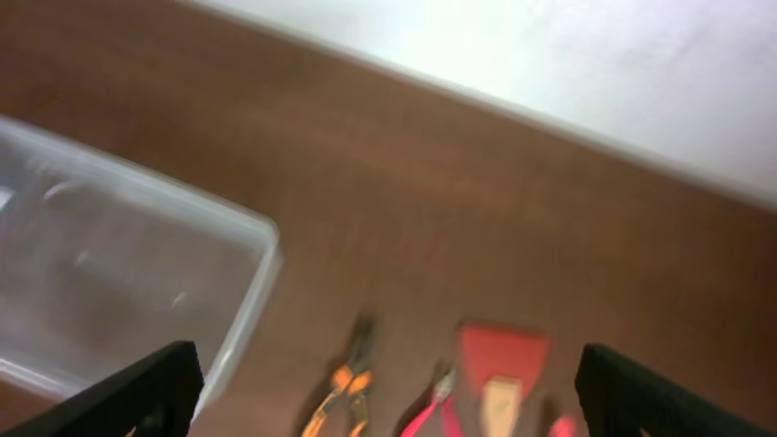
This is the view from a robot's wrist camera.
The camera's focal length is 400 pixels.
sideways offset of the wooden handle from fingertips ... right 0.119m
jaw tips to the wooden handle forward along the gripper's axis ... 0.219m
